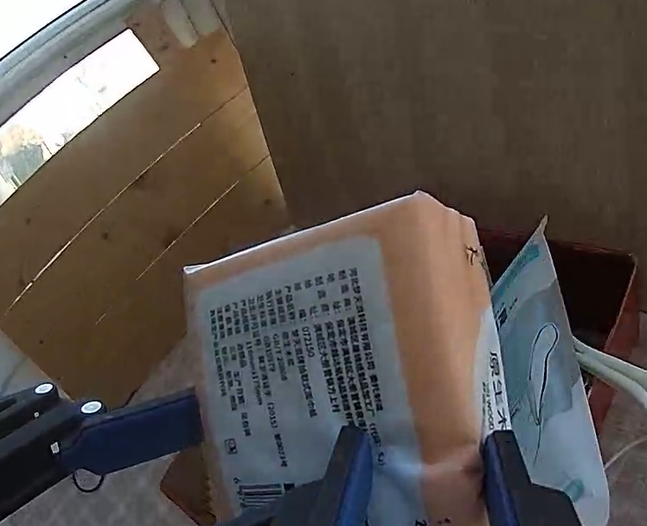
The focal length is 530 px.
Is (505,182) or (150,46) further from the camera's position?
(150,46)

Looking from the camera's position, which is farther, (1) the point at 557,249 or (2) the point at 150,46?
(2) the point at 150,46

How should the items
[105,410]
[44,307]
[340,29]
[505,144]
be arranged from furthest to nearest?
[44,307], [340,29], [505,144], [105,410]

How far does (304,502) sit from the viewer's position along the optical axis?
91mm

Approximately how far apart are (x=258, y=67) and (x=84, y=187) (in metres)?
0.24

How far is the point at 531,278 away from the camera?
1.041 feet

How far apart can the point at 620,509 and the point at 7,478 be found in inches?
13.30

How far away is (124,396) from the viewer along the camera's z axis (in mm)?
606

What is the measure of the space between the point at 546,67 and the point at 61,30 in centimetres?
55.3

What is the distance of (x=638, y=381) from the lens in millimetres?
226

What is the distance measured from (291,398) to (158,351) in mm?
538

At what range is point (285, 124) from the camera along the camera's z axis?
0.61m

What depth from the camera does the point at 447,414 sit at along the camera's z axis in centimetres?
11.2

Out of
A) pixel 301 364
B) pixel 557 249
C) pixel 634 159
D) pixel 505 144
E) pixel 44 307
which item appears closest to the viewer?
pixel 301 364

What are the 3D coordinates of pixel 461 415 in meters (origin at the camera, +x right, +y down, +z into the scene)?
(0.030, 0.034, 0.111)

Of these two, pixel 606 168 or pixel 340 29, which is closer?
pixel 606 168

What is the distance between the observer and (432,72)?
1.362 ft

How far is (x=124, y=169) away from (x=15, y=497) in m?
0.53

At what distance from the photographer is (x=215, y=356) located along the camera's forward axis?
148mm

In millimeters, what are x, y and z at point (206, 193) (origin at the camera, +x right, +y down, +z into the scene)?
(-149, -88, 657)

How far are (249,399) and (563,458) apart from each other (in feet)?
0.47

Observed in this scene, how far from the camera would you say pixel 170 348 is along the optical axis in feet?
2.09

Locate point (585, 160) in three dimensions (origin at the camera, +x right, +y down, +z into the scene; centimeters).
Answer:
(18.9, -7.9, 35.2)
